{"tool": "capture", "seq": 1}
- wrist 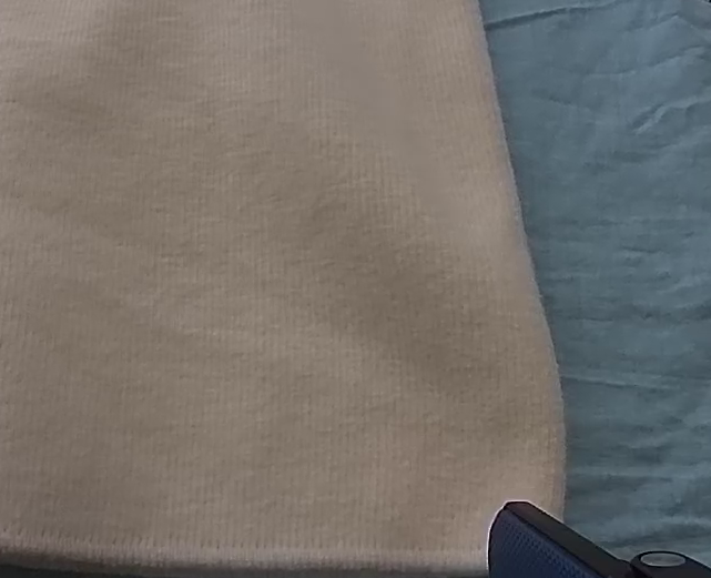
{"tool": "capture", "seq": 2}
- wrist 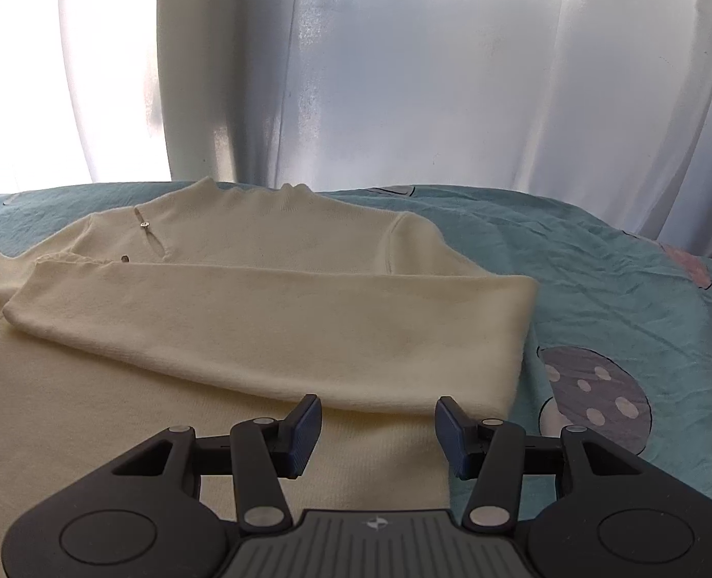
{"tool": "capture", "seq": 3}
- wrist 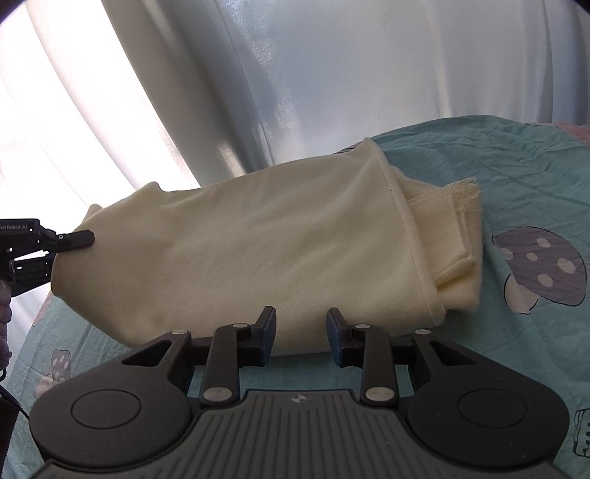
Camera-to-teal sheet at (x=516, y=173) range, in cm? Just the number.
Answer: 23.4
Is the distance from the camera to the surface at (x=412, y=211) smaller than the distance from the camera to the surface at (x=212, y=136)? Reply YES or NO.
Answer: YES.
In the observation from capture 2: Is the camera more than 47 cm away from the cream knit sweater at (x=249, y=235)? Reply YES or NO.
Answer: NO.
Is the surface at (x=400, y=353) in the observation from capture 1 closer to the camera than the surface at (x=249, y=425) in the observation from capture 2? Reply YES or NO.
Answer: NO.
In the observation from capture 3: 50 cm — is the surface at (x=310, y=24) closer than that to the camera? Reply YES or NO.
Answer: YES.
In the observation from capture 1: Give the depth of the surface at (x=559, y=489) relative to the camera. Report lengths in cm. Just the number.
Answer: 19.2
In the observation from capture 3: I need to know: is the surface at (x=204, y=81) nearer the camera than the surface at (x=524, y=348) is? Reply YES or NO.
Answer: NO.
